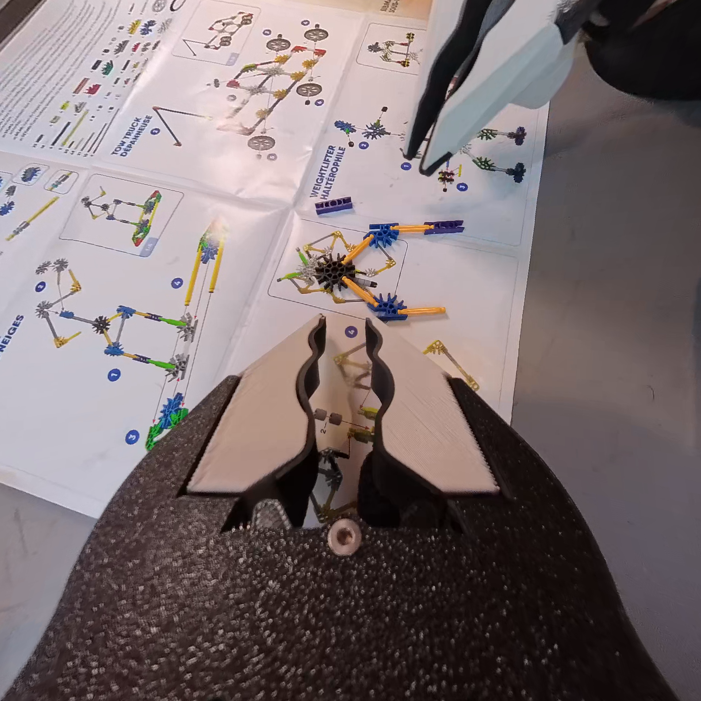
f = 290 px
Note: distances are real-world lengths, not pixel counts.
need distance the point at (x=560, y=214) to the point at (x=197, y=122)

The segment joining the point at (x=560, y=214) and the point at (x=197, y=122) has a length of 249 millimeters.

How much distance separates the camera from the point at (x=676, y=610)?

The point at (x=676, y=610) sits 117 millimeters from the camera.

How far away from the viewer does the point at (x=648, y=326) sit?

The photo places the point at (x=648, y=326) at a depth of 152 millimeters.

The point at (x=597, y=358) closer than 300 millimeters to the lens?

yes

How far back from the lens is the point at (x=554, y=151)?

Looking through the camera, the point at (x=554, y=151) is about 189 millimeters away.

